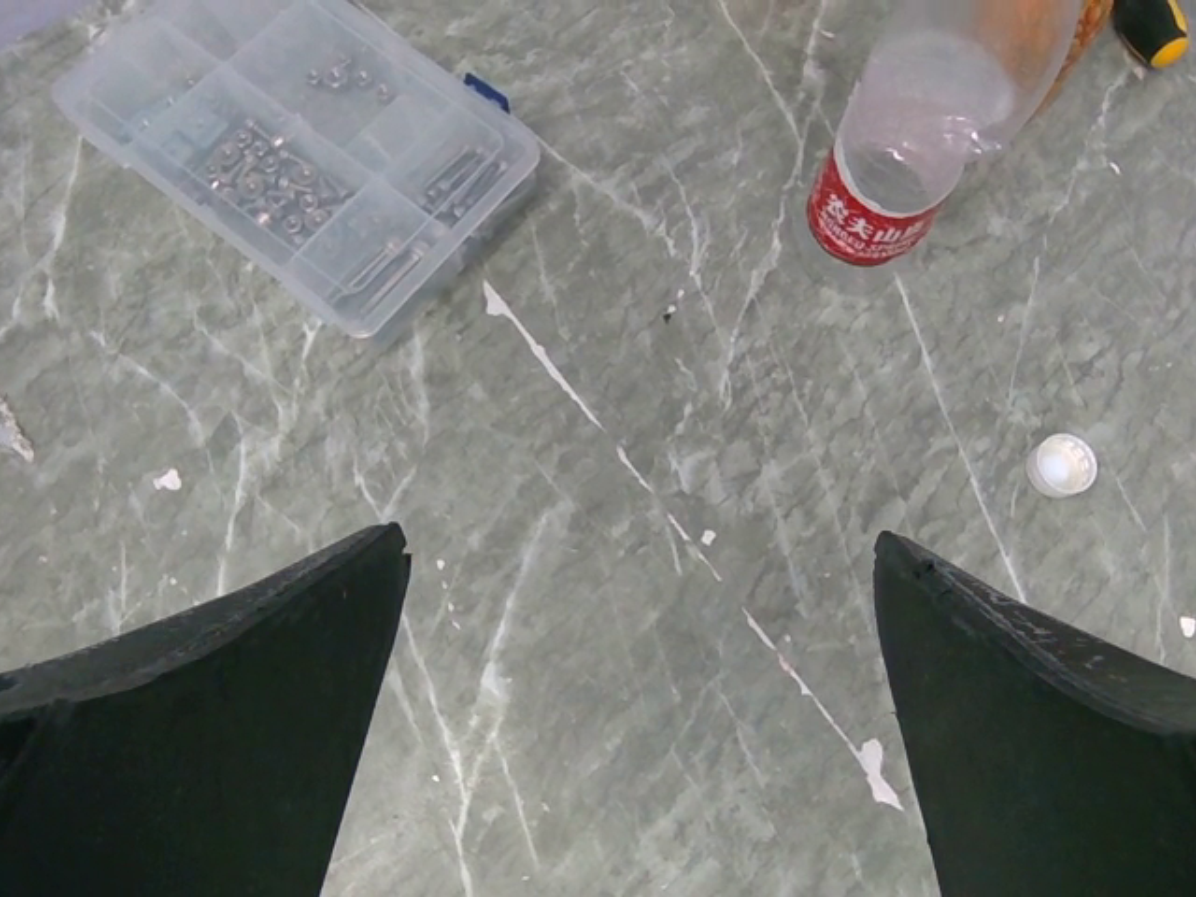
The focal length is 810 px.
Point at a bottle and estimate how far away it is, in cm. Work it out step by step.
Pixel: (967, 55)
Endpoints: (859, 80), (999, 150)
Size in pixels = sqrt((999 - 859)^2 + (150 - 80)^2) = 157 px
Physical size ≈ 6.0 cm
Depth = focal length * physical size / size in pixels = 810 * 6.0 / 157 = 31.0 cm
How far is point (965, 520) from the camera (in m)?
0.406
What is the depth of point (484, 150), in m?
0.392
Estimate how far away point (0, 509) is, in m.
0.373
